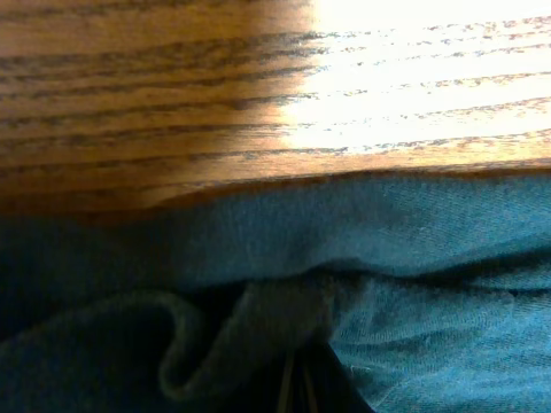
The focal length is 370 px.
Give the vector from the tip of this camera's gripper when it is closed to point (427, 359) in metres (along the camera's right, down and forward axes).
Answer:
(0.038, 0.009, 0.006)

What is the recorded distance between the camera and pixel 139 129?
0.07 metres

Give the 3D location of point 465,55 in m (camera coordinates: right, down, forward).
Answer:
(0.036, -0.028, 0.067)

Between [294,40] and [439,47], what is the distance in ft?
0.09

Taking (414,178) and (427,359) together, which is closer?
(414,178)

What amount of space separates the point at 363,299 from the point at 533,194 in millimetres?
45

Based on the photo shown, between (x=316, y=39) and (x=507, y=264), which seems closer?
(x=316, y=39)

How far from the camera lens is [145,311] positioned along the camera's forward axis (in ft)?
0.27

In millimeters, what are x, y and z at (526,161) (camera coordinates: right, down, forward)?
(57, -10, 80)

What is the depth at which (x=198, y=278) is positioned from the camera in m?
0.08

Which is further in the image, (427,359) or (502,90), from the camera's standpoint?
(427,359)

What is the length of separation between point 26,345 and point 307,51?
0.269 ft

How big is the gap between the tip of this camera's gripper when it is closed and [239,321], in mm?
23

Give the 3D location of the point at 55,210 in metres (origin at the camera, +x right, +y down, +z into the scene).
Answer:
(-0.044, 0.001, 0.077)

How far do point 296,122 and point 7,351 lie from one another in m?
0.08

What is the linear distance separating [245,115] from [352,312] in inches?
1.97

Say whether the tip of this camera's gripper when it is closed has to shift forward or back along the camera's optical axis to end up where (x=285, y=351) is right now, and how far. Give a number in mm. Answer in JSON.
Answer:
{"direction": "back", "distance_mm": 19}

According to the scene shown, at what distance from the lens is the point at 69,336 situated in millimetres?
82

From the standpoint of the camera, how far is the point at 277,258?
0.263 ft

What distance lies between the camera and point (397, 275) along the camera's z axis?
0.09m

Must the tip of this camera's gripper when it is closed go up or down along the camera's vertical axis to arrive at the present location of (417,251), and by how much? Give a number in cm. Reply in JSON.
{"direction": "up", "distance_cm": 2.4}

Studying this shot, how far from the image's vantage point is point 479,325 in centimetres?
9.2

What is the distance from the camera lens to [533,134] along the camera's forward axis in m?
0.08

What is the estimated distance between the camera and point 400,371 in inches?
4.12

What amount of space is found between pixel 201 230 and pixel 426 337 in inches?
2.55
